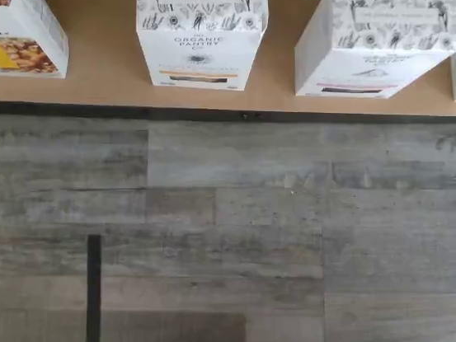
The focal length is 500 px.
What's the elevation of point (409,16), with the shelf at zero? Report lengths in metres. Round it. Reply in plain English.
Its height is 0.18 m.
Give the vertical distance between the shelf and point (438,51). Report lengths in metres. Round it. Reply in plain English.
Its height is 0.18 m.
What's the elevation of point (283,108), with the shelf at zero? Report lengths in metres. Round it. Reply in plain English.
It's 0.00 m up.
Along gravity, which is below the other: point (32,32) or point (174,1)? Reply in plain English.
It's point (32,32).
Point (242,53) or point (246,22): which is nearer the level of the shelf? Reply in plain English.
It's point (242,53).
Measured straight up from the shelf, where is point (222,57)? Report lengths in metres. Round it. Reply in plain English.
It's 0.12 m up.
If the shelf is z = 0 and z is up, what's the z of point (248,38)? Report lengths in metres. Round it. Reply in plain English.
Its height is 0.17 m.
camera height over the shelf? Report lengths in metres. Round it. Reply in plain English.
It's 0.63 m up.
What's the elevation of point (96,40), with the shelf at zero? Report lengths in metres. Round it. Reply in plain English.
It's 0.00 m up.
